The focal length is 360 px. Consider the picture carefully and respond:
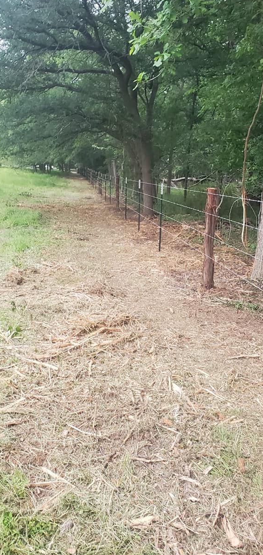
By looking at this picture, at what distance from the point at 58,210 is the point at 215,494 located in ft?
39.4

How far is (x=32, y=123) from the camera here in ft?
37.7

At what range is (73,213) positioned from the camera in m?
12.5

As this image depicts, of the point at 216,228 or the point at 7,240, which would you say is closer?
the point at 7,240

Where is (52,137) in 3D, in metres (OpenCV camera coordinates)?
(-2.73, -4.83, 12.35)

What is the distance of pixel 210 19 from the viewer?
7.02 m

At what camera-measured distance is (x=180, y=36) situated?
5702mm

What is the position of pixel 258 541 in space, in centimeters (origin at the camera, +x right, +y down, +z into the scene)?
(57, 120, 166)

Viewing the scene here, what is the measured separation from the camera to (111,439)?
88.6 inches

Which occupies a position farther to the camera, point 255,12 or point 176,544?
point 255,12

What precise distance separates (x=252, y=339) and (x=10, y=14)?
827 centimetres

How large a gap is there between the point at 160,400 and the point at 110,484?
2.62 ft

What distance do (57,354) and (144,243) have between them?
16.8ft

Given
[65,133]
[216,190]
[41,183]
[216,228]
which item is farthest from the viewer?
[41,183]

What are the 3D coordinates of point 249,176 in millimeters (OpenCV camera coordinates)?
(2871, -2447, 8730)

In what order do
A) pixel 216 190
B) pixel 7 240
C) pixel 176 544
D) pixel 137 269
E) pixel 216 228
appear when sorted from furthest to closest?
pixel 216 228
pixel 7 240
pixel 137 269
pixel 216 190
pixel 176 544

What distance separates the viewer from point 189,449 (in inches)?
86.1

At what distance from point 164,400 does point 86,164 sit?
36.7 metres

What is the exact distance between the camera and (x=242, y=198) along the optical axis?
190 inches

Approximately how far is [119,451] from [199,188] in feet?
51.3

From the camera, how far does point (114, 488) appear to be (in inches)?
75.2

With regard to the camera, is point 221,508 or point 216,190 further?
point 216,190

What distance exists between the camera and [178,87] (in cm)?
1187
